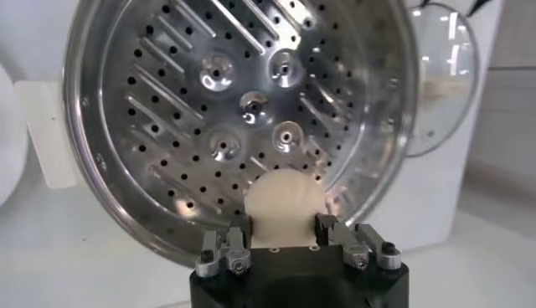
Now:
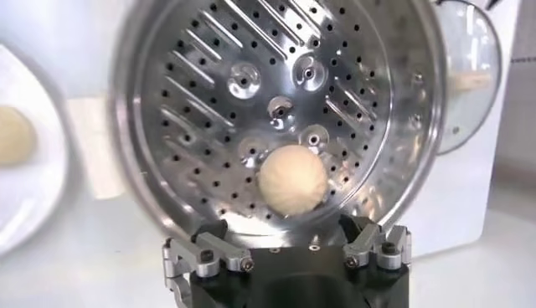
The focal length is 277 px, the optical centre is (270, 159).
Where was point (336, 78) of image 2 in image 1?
[312, 76]
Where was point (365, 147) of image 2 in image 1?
[338, 147]
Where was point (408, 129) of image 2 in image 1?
[381, 131]
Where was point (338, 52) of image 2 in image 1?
[316, 49]
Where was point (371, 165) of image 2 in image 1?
[343, 165]
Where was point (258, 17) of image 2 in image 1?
[233, 7]
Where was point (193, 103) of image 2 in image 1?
[162, 92]
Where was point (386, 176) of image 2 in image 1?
[358, 176]
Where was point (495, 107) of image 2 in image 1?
[469, 113]
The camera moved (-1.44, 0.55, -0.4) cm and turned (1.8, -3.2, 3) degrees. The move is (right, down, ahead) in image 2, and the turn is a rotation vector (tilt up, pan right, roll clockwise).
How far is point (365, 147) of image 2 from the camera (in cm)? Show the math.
Same point in image 1: (338, 147)
Lens distortion: small
Corrected for the turn = (338, 147) rotated by (-1.8, 3.2, -3) degrees = (354, 152)
Shift in x = 354 - 365 = -11 px
Pixels from centre = 354 - 270 = 84 px
Depth = (focal length * move right - pixels from centre * move ahead) / shift = (277 * (-1.44) - 84 * (-0.4)) / (-11) = (-398.88 - (-33.6)) / (-11) = -365.28 / (-11) = 33.2 cm
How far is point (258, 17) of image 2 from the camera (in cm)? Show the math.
Same point in image 1: (233, 7)
Lens distortion: small
Corrected for the turn = (233, 7) rotated by (-1.8, 3.2, -3) degrees = (242, 21)
Shift in x = 242 - 258 = -16 px
Pixels from centre = 242 - 270 = -28 px
Depth = (focal length * move right - pixels from centre * move ahead) / shift = (277 * (-1.44) - (-28) * (-0.4)) / (-16) = (-398.88 - 11.2) / (-16) = -410.08 / (-16) = 25.6 cm
